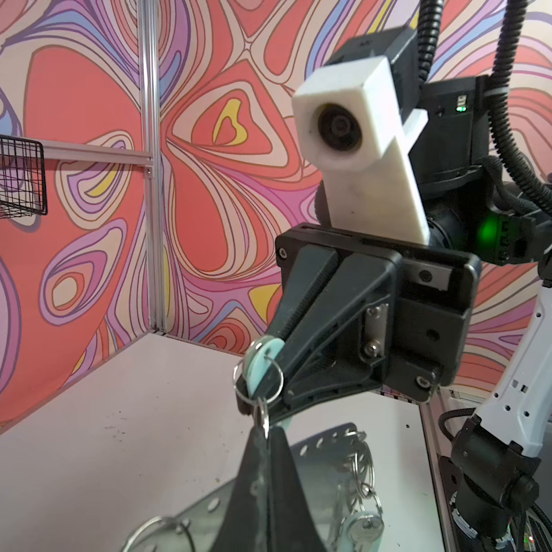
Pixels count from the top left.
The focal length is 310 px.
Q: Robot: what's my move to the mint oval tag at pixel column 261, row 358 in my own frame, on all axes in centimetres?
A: 0.0 cm to the left, 0.8 cm up and 2.9 cm forward.
